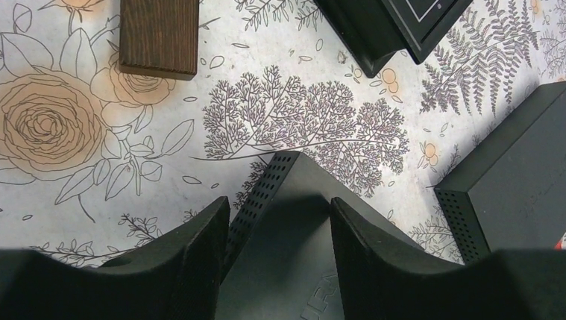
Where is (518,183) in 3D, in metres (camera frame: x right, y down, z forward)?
(0.164, 0.016, 0.220)

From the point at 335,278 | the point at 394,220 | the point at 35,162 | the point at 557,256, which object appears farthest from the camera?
the point at 394,220

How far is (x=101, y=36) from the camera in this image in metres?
0.13

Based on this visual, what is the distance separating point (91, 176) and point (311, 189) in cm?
9.3

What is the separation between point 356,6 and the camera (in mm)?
164

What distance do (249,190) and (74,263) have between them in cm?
7.9

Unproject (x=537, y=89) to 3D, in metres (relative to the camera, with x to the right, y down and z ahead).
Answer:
(0.215, -0.059, 0.266)

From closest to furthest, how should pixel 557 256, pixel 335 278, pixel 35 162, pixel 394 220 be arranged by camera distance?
pixel 557 256
pixel 35 162
pixel 335 278
pixel 394 220

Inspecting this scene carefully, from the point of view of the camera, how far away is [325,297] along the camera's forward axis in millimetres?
150

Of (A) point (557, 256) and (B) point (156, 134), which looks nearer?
(A) point (557, 256)

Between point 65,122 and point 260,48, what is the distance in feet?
0.30

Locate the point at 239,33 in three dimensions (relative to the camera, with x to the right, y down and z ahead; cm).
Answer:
(-2.1, -6.2, 15.6)

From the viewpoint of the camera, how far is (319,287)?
14.8 centimetres

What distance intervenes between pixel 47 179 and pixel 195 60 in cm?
7.4

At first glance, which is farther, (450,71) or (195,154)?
(450,71)

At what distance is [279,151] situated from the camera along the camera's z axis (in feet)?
0.54

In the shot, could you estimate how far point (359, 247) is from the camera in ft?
0.29

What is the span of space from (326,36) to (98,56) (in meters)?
0.11

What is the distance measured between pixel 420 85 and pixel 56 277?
0.716ft

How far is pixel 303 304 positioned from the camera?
14.5cm

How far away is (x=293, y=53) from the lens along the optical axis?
6.66 inches

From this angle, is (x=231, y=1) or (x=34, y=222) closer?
(x=34, y=222)

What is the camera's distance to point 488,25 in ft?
0.79
